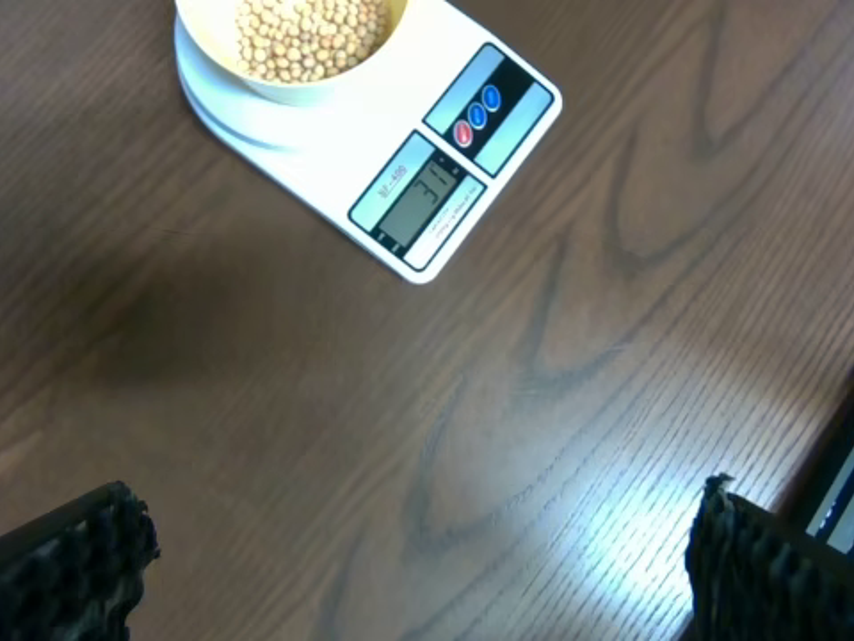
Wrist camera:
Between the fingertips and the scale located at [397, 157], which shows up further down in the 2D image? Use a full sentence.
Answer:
The fingertips are further down in the 2D image.
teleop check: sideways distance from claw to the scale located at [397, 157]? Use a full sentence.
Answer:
The TCP must translate sideways to align with the scale located at [397, 157], by 1.7 centimetres left.
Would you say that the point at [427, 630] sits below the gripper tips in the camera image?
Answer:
Yes.
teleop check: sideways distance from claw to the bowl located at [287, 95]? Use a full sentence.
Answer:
The TCP must translate sideways to align with the bowl located at [287, 95], by 7.1 centimetres left.
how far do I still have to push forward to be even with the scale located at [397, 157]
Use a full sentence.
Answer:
Counting only the direction the gripper points, the scale located at [397, 157] is ahead of the jaw tips by 27.9 centimetres.
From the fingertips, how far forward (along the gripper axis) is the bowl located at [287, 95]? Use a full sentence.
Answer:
Along the tool axis, the bowl located at [287, 95] sits beyond the tool tip by 24.4 centimetres.
